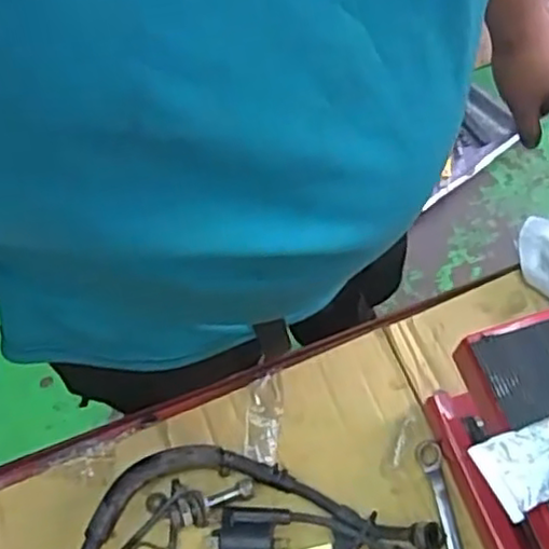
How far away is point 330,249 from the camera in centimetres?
32.3

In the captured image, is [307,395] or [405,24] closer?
[405,24]

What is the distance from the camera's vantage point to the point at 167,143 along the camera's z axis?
0.787 feet

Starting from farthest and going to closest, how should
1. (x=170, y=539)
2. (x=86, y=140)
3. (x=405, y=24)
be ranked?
(x=170, y=539) > (x=405, y=24) > (x=86, y=140)

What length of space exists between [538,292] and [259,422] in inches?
11.03

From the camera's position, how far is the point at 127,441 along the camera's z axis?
60.4 cm

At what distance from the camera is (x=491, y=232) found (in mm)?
1489

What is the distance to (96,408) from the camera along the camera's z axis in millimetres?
1328

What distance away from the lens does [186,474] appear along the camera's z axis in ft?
1.95

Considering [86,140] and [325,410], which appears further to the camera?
[325,410]

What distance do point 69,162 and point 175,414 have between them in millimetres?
410

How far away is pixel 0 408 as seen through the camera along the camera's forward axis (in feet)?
4.48

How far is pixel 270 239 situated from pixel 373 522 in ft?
1.13

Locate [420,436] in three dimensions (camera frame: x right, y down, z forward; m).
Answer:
(0.123, 0.135, 0.602)

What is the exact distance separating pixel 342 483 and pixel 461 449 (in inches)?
3.96

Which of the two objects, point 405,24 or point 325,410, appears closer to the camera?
point 405,24

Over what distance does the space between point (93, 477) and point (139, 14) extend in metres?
0.47

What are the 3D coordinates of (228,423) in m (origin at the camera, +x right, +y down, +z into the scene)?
(-0.038, 0.124, 0.609)

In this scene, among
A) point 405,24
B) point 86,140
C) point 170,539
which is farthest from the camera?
point 170,539

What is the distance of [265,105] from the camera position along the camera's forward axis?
25.3 cm

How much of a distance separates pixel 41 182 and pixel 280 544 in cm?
39.8

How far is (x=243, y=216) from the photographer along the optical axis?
11.07 inches

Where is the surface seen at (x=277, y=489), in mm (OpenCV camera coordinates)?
(3, 171, 583)
